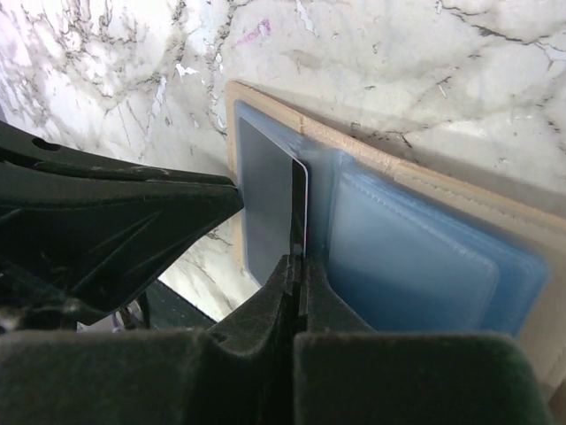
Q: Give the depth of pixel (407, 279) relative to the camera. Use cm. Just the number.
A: 11.9
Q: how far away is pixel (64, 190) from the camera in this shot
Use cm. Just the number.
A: 14.2
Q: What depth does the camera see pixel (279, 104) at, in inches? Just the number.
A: 6.1
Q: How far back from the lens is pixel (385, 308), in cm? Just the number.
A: 12.9
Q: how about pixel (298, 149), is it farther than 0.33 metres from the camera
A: No
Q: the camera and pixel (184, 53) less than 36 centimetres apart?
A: Yes
